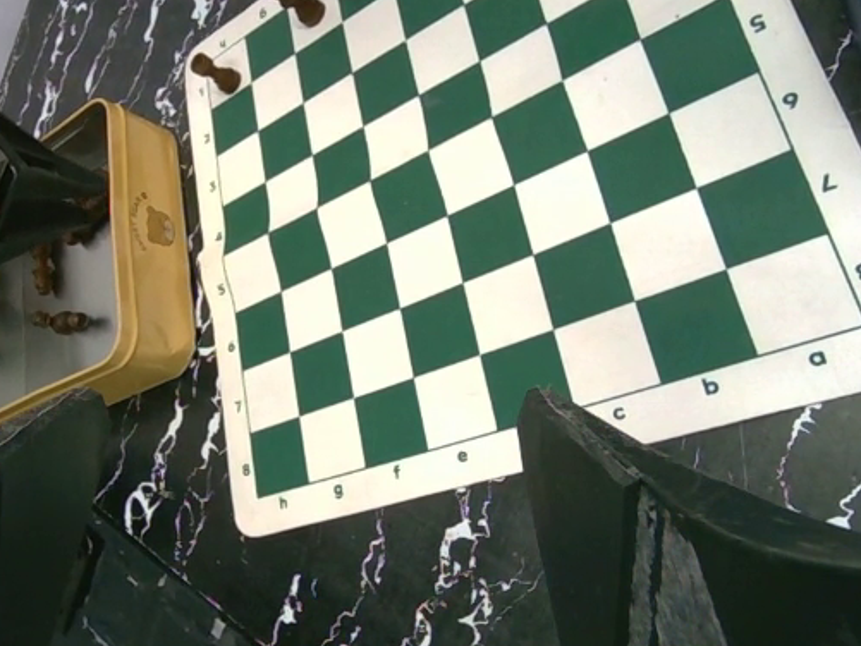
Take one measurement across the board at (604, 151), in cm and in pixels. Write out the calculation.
Real size ≈ 33.7 cm
Endpoints: (203, 248), (833, 97)
Size in pixels = √((833 - 203)² + (248 - 97)²) = 648 px
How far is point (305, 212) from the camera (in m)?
0.430
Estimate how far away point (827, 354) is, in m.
0.268
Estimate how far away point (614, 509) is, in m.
0.100
